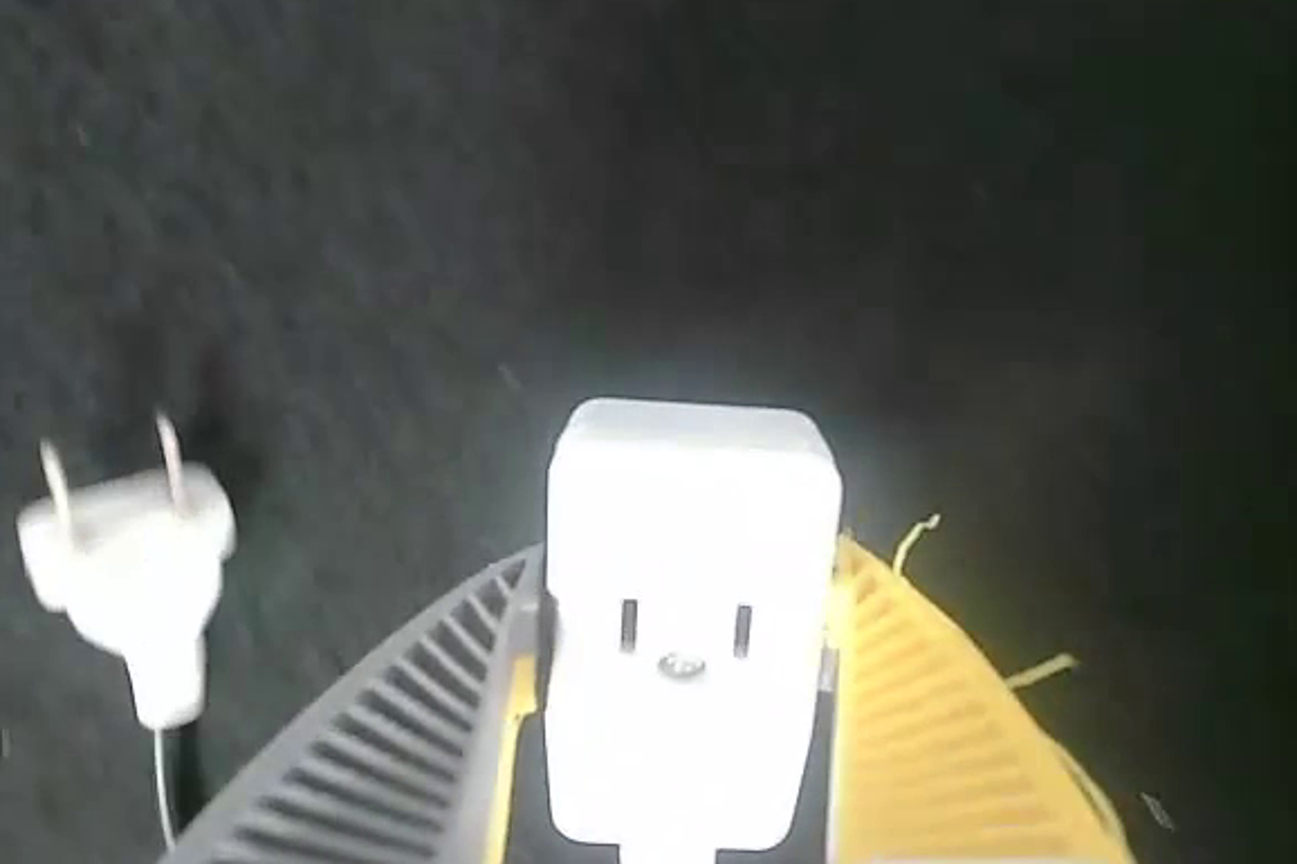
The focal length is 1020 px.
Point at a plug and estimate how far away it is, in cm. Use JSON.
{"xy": [129, 553], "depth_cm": 14.0}
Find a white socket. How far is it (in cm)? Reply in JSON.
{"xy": [681, 699], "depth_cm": 11.8}
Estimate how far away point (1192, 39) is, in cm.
12.2
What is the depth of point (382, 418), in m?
0.14
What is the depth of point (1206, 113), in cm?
12.5
